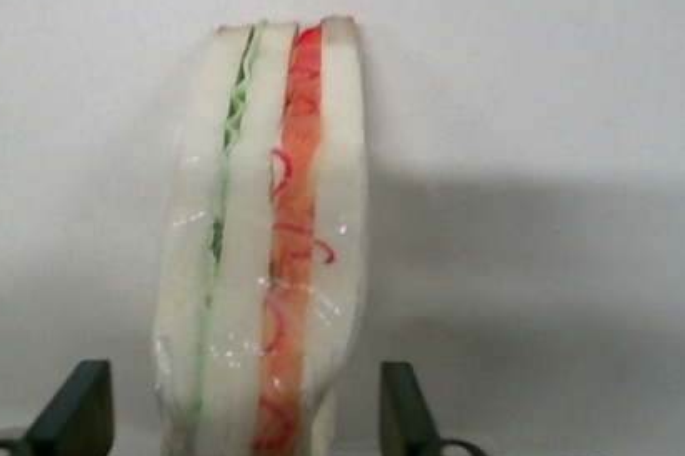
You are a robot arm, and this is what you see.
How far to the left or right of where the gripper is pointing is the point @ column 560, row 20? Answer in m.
0.099 right
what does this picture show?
a sandwich on white bread in clear plastic wrap, with green and orange-red fillings, seen between two dark gripper fingers.
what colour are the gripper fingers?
dark grey or black
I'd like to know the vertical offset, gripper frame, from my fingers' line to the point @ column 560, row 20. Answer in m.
0.095 up
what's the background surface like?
it's a plain, pale greyish-white surface with some soft shadows on it.
